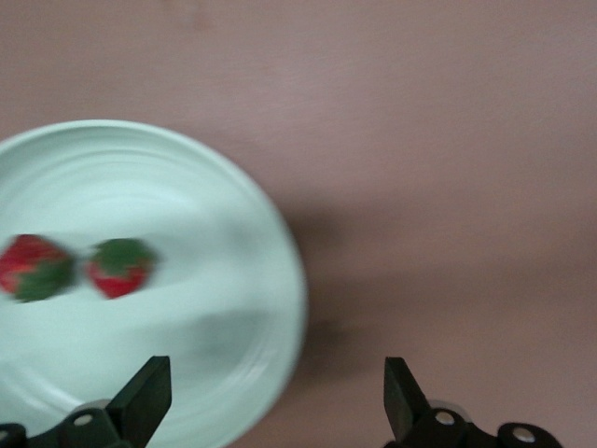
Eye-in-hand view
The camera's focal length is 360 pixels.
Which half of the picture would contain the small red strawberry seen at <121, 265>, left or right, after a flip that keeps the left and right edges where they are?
Left.
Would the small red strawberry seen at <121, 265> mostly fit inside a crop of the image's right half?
No.
